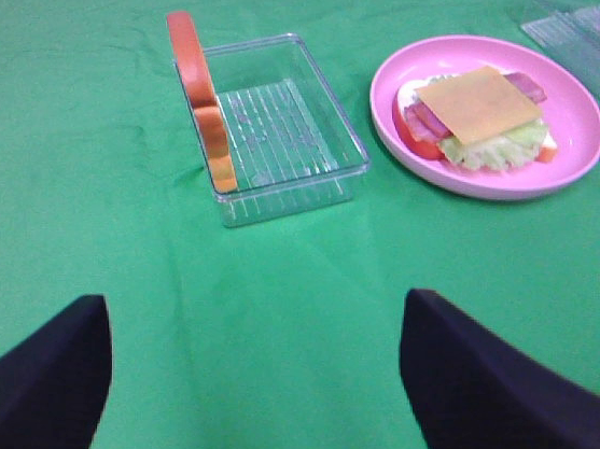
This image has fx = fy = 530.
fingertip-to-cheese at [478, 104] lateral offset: right 0.214 meters
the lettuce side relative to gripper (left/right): right
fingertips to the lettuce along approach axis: 0.353 meters
